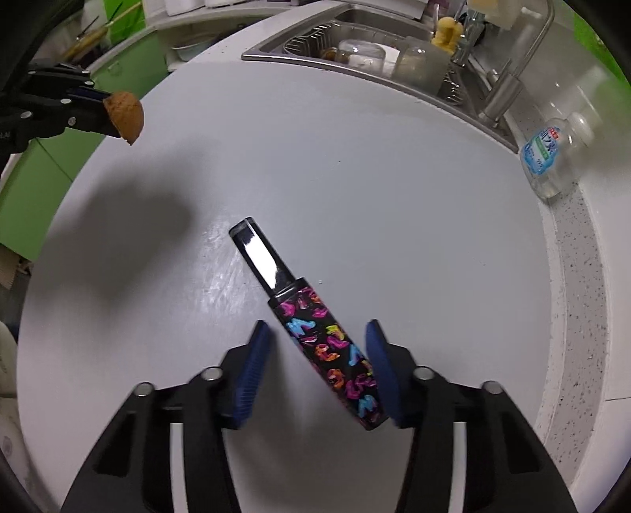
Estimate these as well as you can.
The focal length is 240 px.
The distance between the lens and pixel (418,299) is 14 cm.
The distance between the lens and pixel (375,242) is 15 cm.
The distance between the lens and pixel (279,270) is 12 cm.
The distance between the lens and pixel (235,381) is 8 cm.
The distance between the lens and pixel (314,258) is 14 cm.
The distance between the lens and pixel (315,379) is 12 cm.
